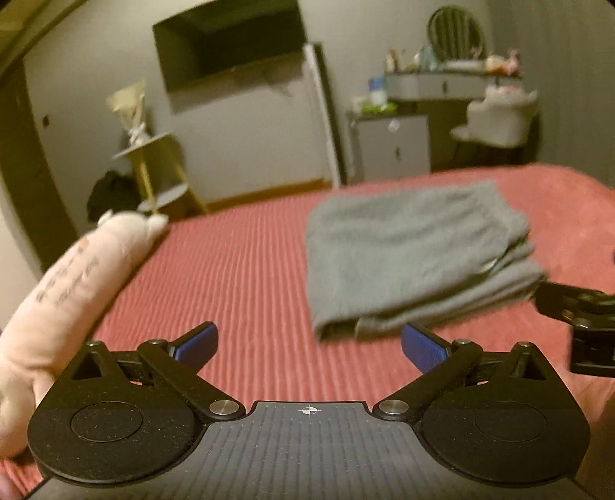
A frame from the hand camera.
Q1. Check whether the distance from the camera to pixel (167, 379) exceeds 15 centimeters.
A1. No

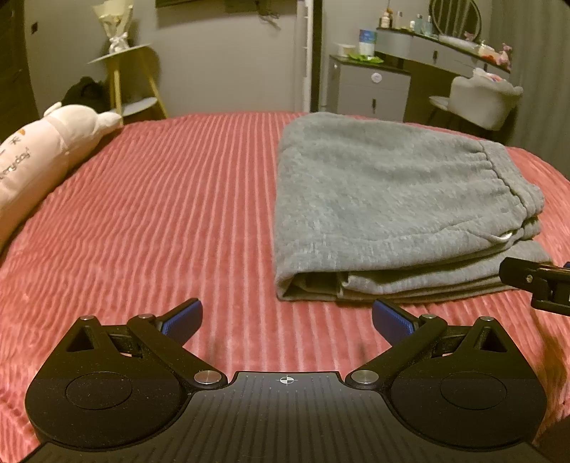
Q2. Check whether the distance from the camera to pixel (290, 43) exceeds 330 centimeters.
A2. No

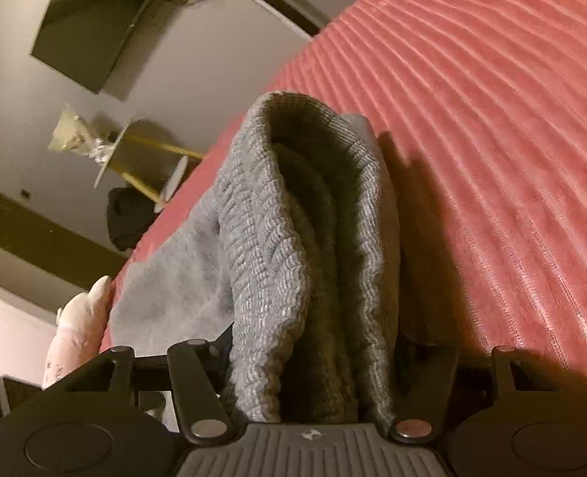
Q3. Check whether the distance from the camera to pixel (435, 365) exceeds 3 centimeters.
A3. Yes

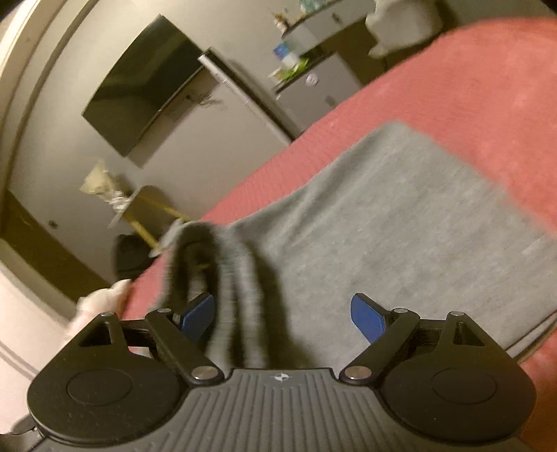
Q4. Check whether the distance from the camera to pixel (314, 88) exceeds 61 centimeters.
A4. Yes

